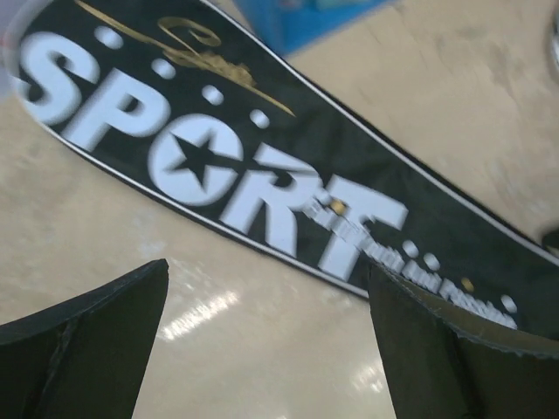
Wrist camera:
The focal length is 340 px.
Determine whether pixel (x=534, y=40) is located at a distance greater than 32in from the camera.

no

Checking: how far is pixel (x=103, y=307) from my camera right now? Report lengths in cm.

9.4cm

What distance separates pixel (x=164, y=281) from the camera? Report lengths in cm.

14.4cm

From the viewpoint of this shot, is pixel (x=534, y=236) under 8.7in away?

no

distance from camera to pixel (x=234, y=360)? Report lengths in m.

0.352m

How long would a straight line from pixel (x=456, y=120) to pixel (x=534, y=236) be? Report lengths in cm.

15.2cm

